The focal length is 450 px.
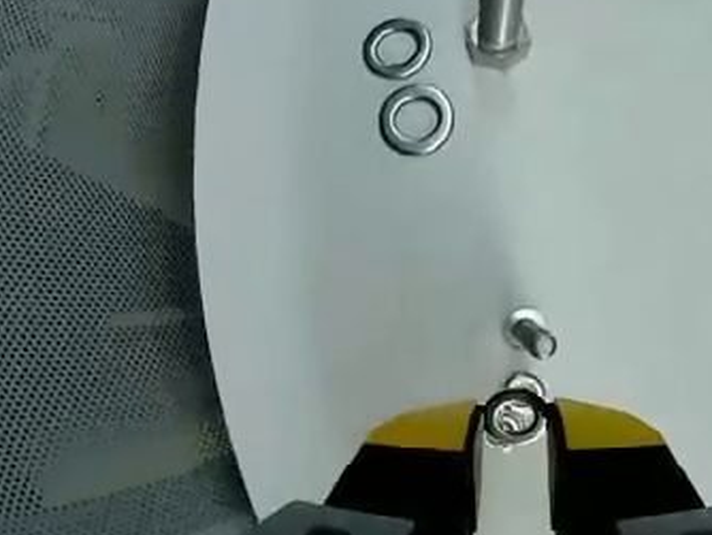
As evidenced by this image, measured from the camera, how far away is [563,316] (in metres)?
0.189

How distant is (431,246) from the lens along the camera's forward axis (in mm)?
206

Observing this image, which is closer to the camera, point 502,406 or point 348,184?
point 502,406

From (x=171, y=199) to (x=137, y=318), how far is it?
7.5 cm

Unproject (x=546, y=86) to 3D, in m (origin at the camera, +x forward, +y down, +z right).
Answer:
(0.195, -0.090, 0.092)

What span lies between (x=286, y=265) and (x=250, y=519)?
0.152 metres

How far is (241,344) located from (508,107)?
0.181 meters

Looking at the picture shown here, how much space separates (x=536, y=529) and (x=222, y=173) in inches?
9.63

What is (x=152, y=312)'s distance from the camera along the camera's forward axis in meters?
0.255

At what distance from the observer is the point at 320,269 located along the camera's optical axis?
8.64 inches

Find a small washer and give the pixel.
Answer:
(514, 418)

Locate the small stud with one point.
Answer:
(531,333)

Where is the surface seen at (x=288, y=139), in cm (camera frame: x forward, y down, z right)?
(22.9, -6.5, -3.7)

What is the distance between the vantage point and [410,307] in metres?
0.207

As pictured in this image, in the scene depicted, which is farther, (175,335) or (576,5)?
(175,335)

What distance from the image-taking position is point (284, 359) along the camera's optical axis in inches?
8.75

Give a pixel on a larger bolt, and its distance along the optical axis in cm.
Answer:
[502, 3], 15.7 cm

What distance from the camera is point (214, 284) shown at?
0.770 ft

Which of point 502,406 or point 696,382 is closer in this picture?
point 502,406

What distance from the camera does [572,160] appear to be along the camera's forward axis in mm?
191
